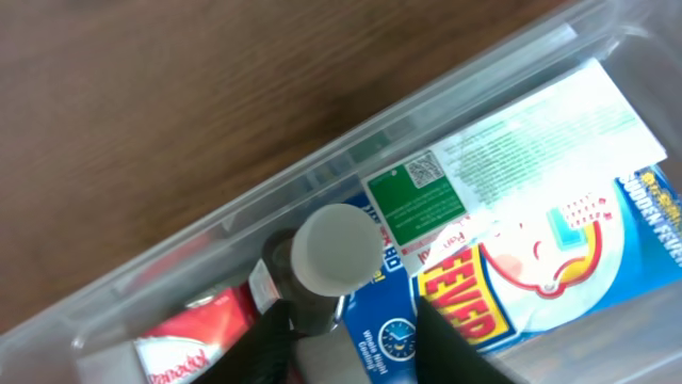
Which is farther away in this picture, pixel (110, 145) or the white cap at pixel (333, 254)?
pixel (110, 145)
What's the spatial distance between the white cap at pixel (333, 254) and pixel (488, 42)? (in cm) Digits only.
17.8
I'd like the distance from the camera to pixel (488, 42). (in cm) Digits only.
21.7
